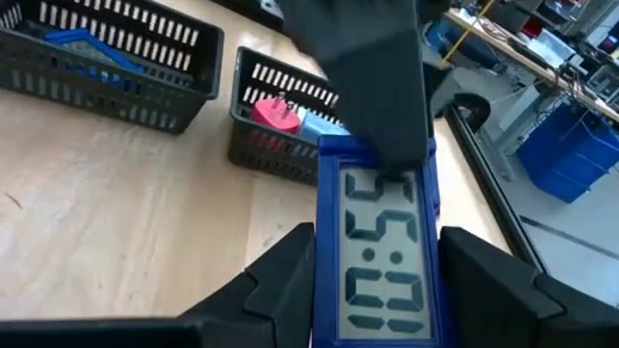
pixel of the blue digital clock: (375, 279)
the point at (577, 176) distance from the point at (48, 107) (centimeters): 326.6
